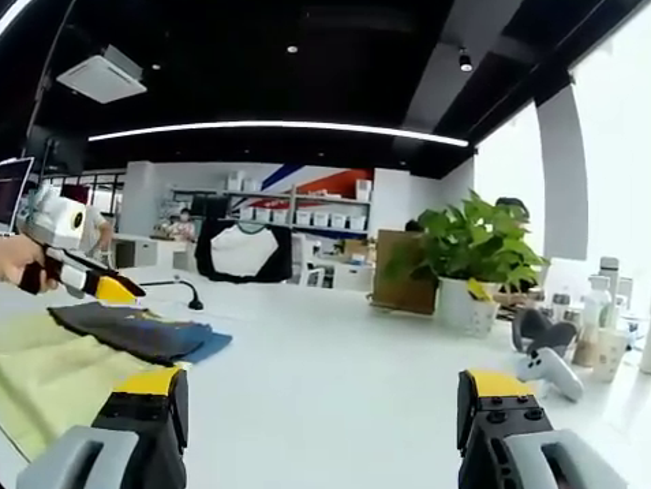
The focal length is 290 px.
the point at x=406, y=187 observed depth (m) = 5.4
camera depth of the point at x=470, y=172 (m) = 4.1
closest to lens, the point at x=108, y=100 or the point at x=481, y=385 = point at x=481, y=385
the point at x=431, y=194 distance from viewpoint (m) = 5.4
